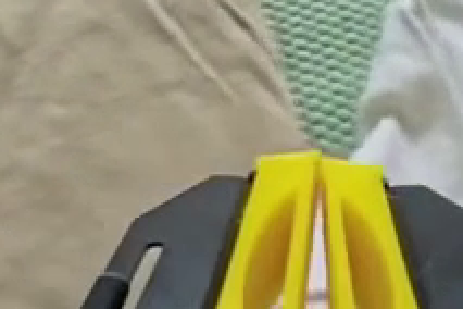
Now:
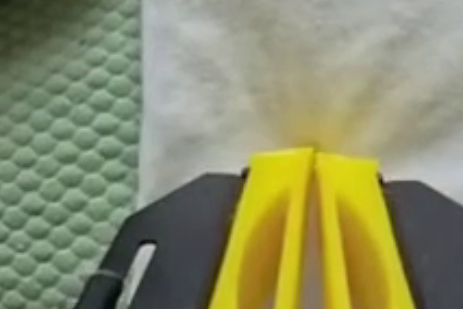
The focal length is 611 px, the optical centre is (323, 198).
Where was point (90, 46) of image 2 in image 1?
out of view
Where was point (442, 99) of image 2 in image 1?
out of view
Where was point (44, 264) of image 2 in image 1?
out of view
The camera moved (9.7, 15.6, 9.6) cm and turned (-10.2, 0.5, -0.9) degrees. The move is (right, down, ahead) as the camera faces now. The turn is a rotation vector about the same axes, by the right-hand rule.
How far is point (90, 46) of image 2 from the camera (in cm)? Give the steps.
Same point in image 1: out of view, so can't triangulate
Depth by eye ≈ 18.6 cm
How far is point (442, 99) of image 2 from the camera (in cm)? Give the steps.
Same point in image 1: out of view, so can't triangulate
Depth by eye ≈ 16.8 cm
